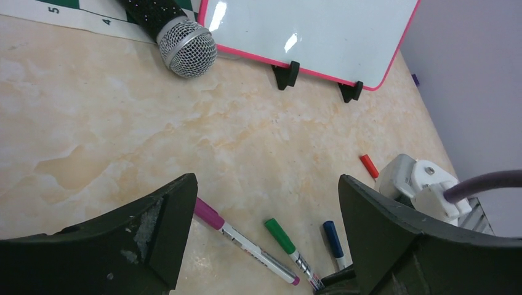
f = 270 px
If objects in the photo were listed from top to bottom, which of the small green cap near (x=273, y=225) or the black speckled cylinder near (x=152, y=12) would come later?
The small green cap
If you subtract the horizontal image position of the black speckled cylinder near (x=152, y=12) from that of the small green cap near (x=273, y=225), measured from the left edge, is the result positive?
Yes
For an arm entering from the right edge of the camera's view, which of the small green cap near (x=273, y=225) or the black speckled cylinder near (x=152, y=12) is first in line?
The small green cap
